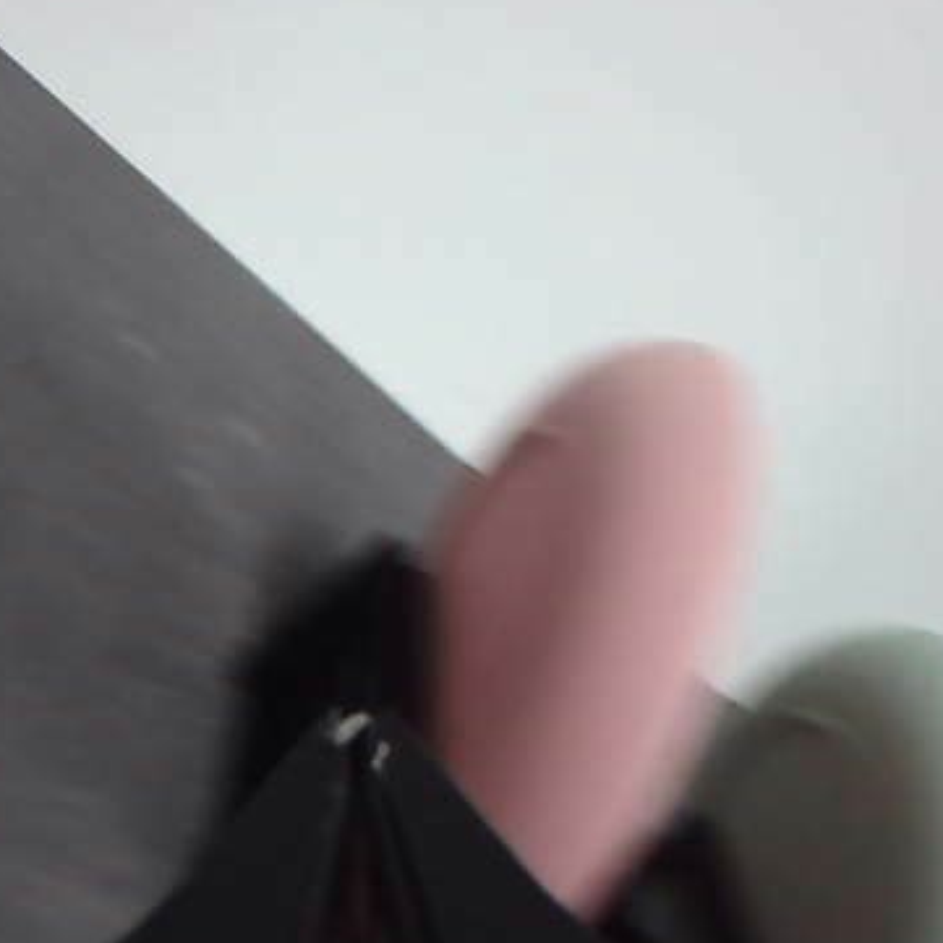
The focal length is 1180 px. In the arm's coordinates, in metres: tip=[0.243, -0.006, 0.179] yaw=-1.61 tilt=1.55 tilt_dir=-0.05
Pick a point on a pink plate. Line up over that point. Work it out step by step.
Pink plate: pixel (586, 602)
Where the gripper would land: below the image
Offset right in the image: about 0.077 m
Offset up in the image: about 0.143 m
Image right, in the arm's axes = (cos(yaw), sin(yaw)) = (cos(-1.61), sin(-1.61)) = (-0.039, -0.999)
Image up, in the arm's axes = (-sin(yaw), cos(yaw)) = (0.999, -0.039)
Move = offset right * image right + offset up * image up = 0.077 * (-0.039, -0.999) + 0.143 * (0.999, -0.039) = (0.140, -0.083) m
Target = tip + move = (0.243, -0.006) + (0.140, -0.083) = (0.383, -0.089) m
Length of the move = sqrt(0.140^2 + (-0.083)^2) = 0.163 m
Lined up already (within 0.02 m)? 0.163 >= 0.02, so no
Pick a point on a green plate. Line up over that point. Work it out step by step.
Green plate: pixel (886, 850)
Where the gripper would land: below the image
Offset right in the image: about 0.220 m
Offset up in the image: about 0.181 m
Image right, in the arm's axes = (cos(yaw), sin(yaw)) = (cos(-1.61), sin(-1.61)) = (-0.039, -0.999)
Image up, in the arm's axes = (-sin(yaw), cos(yaw)) = (0.999, -0.039)
Move = offset right * image right + offset up * image up = 0.220 * (-0.039, -0.999) + 0.181 * (0.999, -0.039) = (0.172, -0.227) m
Target = tip + move = (0.243, -0.006) + (0.172, -0.227) = (0.415, -0.233) m
Length of the move = sqrt(0.172^2 + (-0.227)^2) = 0.285 m
Lined up already (within 0.02 m)? 0.285 >= 0.02, so no
